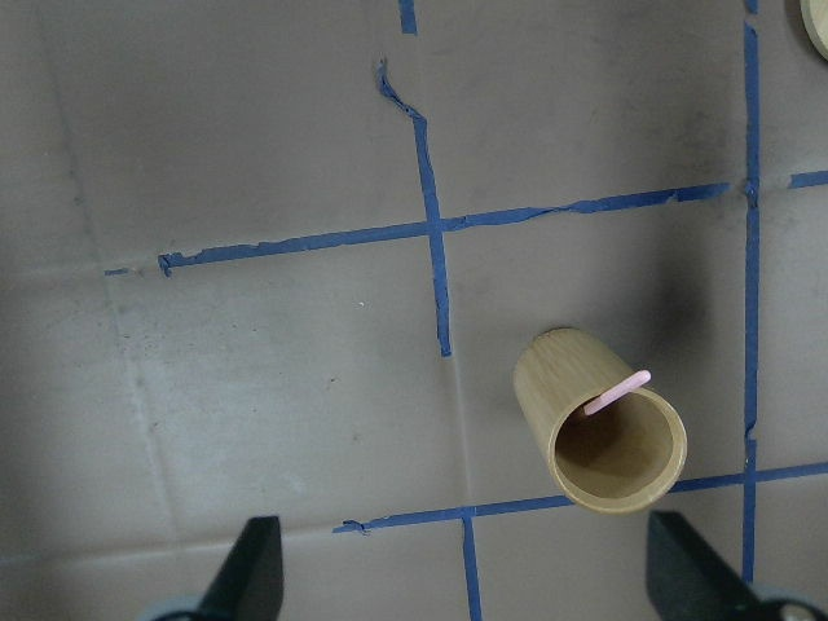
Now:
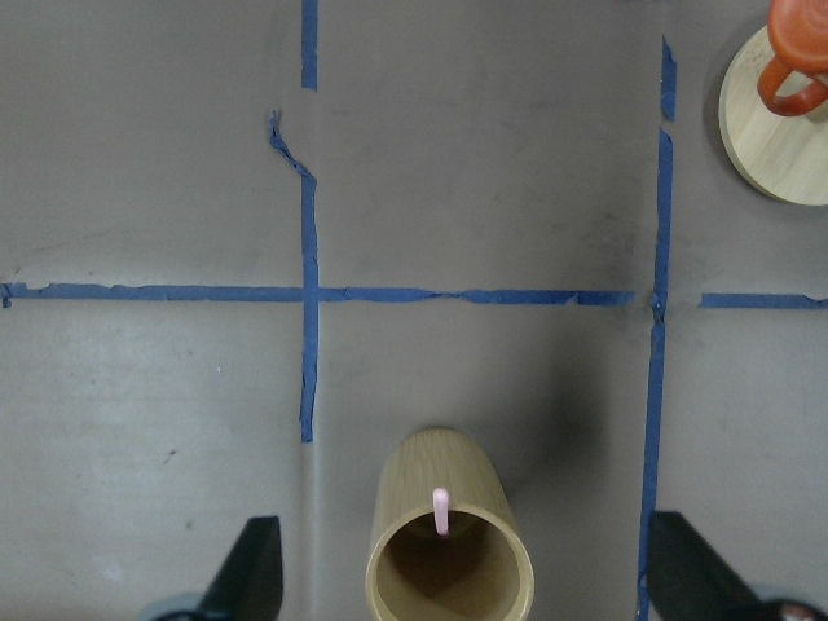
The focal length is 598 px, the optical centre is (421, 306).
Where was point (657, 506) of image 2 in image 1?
[759, 369]
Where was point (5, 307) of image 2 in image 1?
[167, 276]
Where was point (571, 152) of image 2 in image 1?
[661, 57]
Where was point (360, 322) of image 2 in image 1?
[481, 245]
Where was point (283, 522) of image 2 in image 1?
[436, 425]
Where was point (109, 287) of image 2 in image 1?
[255, 246]
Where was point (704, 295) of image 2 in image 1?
[793, 176]
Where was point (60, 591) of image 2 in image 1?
[254, 506]
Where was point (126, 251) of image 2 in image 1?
[265, 211]
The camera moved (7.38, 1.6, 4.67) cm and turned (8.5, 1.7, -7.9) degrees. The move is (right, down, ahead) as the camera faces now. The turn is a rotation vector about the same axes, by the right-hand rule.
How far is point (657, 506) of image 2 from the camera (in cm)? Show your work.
Match in image 1: (759, 369)
Lens distortion: small
Corrected for the turn = (759, 369) rotated by (-8.5, -1.7, 7.9) degrees = (728, 505)
Parallax in x = 728 - 657 = 71 px
Pixels from centre = 728 - 421 = 307 px
Depth = (focal length * move right - pixels from centre * move ahead) / parallax = (598 * 7.38 - 307 * 4.67) / 71 = (4413.24 - 1433.69) / 71 = 2979.55 / 71 = 42.0 cm
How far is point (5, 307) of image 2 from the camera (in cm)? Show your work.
Match in image 1: (167, 276)
Lens distortion: small
Corrected for the turn = (167, 276) rotated by (-8.5, -1.7, 7.9) degrees = (147, 328)
Parallax in x = 147 - 5 = 142 px
Pixels from centre = 147 - 421 = -274 px
Depth = (focal length * move right - pixels from centre * move ahead) / parallax = (598 * 7.38 - (-274) * 4.67) / 142 = (4413.24 - (-1279.58)) / 142 = 5692.82 / 142 = 40.1 cm
